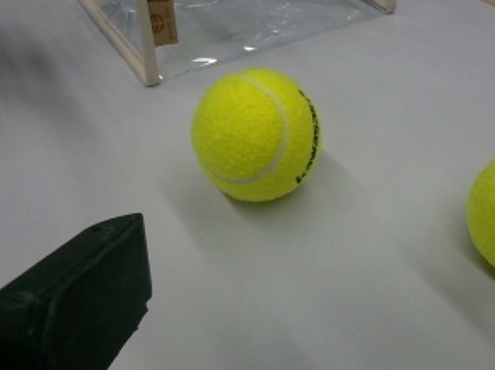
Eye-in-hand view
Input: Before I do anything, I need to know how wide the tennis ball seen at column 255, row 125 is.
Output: 0.060 m
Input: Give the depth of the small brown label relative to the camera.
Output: 0.249 m
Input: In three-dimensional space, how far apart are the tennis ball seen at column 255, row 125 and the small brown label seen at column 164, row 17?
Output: 0.146 m
